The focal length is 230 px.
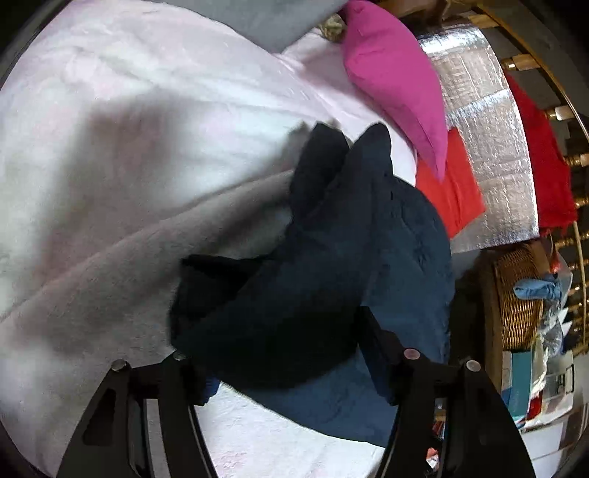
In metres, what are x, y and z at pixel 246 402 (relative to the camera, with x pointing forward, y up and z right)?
(0.113, -0.092, -0.029)

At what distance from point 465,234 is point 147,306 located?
1183 millimetres

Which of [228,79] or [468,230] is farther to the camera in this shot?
[468,230]

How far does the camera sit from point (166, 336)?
0.311ft

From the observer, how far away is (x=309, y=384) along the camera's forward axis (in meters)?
0.102

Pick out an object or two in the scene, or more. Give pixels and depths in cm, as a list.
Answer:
- dark navy garment (331,265): 11.4 cm
- magenta pillow (394,74): 24.3 cm

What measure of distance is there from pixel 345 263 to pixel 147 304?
105 millimetres

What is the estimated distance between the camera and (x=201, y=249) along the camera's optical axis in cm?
11.4

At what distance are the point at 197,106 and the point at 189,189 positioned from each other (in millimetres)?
73

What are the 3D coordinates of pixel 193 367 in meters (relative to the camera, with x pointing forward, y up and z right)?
(0.070, -0.043, -0.038)

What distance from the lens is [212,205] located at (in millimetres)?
119

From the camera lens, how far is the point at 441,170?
443 mm

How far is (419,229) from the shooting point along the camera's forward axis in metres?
0.239

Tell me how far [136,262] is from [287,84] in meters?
0.269

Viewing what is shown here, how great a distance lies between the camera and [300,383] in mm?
100

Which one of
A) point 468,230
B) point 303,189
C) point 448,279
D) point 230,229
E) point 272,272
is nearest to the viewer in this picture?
point 272,272

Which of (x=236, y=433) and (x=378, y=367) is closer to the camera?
(x=378, y=367)

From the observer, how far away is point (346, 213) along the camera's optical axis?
123mm
